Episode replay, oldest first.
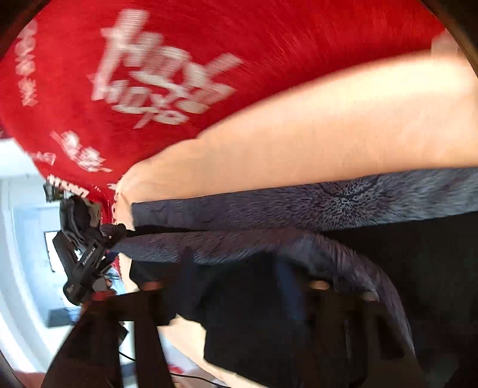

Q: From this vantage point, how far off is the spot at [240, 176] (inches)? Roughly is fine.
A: Somewhere near 7 in.
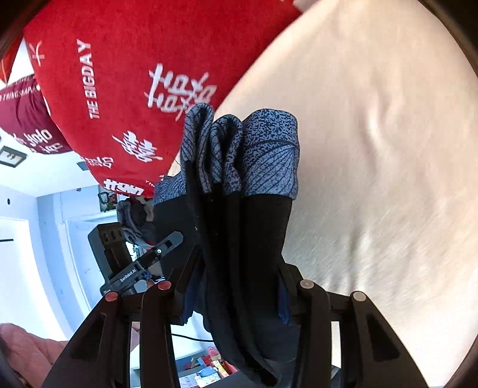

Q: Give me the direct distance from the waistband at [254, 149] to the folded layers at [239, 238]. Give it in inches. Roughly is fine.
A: Close to 2 in.
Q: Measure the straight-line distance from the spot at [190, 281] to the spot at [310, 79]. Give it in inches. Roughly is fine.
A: Just about 9 in.
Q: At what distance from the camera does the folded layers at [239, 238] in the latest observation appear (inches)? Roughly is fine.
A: It's about 4 in away.
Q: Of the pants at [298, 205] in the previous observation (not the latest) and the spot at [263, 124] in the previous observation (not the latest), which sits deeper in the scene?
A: The spot at [263, 124] in the previous observation (not the latest) is further away.
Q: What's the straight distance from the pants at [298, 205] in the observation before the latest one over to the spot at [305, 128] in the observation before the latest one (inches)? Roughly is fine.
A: 2 in
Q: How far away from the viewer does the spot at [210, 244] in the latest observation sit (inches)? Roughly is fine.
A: Somewhere near 4 in.
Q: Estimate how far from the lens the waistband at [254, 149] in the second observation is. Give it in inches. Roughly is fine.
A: It's about 4 in away.
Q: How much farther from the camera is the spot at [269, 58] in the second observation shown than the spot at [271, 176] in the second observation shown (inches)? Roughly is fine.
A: I'd say 4 in.
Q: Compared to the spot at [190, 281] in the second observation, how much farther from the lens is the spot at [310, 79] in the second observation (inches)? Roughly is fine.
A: The spot at [310, 79] in the second observation is farther by 3 in.
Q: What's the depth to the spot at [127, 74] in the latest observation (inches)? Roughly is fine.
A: I'd estimate 10 in.
